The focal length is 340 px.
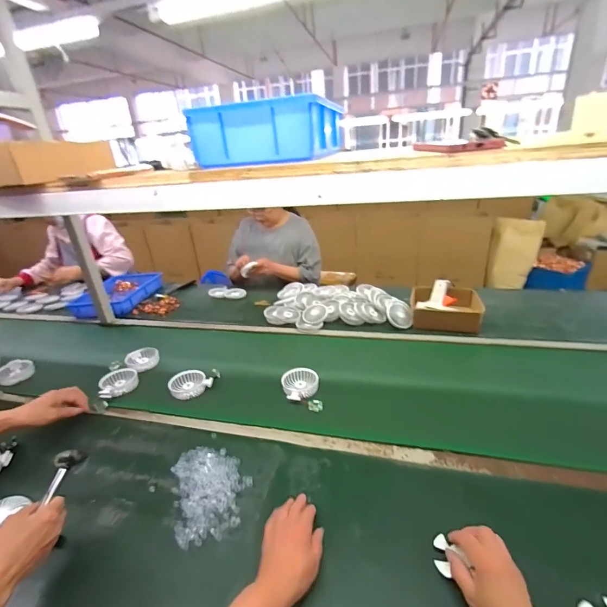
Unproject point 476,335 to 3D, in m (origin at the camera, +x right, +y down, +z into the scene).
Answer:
(0.504, 0.094, 0.981)

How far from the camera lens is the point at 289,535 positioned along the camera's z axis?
478mm

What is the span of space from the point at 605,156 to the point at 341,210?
8.233 ft

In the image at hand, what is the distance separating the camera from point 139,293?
1.428 metres

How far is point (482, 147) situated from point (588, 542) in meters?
0.554

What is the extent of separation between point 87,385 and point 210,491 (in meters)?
0.756

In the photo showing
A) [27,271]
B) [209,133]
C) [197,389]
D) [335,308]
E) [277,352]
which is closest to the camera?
[209,133]

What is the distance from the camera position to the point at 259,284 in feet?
5.142

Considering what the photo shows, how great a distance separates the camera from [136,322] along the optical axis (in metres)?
1.295

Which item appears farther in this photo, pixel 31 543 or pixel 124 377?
pixel 124 377

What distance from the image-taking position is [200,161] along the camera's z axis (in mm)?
621

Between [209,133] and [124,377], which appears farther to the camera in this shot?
[124,377]

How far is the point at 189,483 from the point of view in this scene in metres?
0.617

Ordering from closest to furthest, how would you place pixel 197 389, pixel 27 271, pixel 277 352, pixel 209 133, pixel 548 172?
1. pixel 548 172
2. pixel 209 133
3. pixel 197 389
4. pixel 277 352
5. pixel 27 271

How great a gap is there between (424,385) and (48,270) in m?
1.974

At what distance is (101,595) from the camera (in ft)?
1.598

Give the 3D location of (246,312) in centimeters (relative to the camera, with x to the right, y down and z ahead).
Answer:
(-22.4, 3.5, 132.0)

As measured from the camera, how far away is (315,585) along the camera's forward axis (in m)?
0.455

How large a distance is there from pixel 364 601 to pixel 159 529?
0.334 meters

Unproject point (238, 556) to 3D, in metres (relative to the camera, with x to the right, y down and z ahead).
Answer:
(-0.097, 0.377, 0.503)

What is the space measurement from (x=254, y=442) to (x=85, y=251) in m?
0.973

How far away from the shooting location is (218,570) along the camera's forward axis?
0.491m

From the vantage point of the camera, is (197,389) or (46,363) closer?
(197,389)
